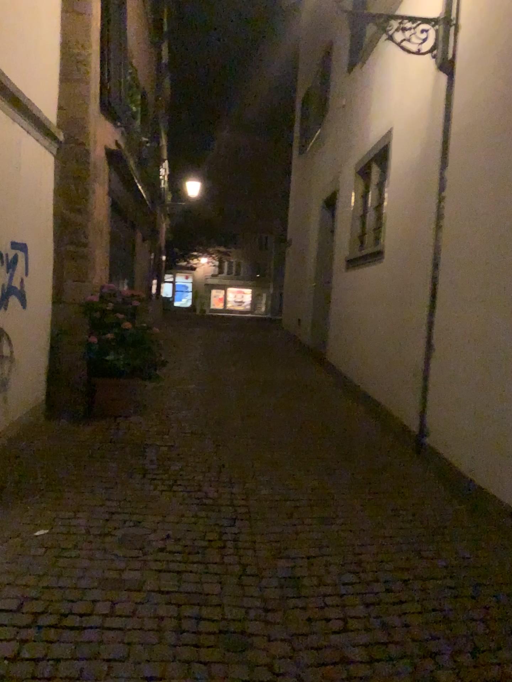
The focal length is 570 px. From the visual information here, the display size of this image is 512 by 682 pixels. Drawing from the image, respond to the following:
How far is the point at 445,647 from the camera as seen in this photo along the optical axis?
244 cm

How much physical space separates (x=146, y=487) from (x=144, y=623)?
1.54 m

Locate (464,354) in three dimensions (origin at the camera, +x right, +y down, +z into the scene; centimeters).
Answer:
(152, 15, 414)

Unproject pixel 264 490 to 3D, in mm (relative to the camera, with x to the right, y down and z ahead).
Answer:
(66, 1142, 4137)

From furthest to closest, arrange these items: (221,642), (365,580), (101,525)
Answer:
(101,525), (365,580), (221,642)

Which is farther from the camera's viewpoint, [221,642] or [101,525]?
[101,525]

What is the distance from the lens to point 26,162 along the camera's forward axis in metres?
4.51

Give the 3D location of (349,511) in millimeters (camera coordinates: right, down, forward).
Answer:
(630, 1190, 3795)

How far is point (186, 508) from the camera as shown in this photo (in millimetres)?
3734

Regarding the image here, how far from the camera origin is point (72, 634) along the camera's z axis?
2404 millimetres

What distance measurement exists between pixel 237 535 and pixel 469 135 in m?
3.17

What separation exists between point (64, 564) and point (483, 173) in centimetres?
366

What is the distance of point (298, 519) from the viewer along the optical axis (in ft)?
12.0

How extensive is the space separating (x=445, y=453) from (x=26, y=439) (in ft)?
11.1

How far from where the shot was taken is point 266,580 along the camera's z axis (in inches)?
116

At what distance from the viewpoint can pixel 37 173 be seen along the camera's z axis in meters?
4.61

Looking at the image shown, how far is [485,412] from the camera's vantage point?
12.5 feet

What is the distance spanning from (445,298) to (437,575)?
2.10 meters

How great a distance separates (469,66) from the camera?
404cm

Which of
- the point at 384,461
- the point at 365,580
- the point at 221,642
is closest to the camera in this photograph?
the point at 221,642

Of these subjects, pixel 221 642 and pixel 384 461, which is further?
pixel 384 461

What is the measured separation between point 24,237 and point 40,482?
6.66ft
